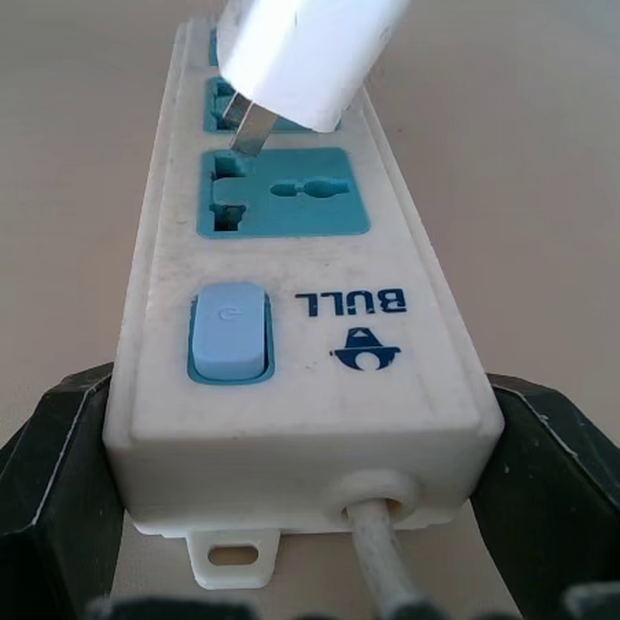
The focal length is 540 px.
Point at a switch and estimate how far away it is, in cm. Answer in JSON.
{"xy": [228, 331], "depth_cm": 8.0}
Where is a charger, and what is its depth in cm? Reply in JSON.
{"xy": [308, 47], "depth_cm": 8.7}
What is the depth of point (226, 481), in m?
0.078
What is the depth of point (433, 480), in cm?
7.9
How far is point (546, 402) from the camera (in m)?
0.074
